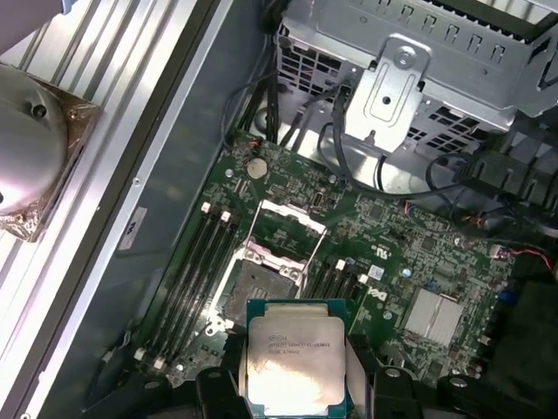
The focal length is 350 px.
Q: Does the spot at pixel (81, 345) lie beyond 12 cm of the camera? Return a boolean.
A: true
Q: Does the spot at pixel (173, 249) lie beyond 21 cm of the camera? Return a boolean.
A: true
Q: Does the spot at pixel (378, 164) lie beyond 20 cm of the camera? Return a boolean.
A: true
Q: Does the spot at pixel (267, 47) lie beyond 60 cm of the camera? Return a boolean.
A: false
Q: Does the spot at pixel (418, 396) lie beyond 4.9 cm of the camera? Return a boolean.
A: true
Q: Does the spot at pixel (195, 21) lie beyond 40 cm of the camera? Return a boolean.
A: false
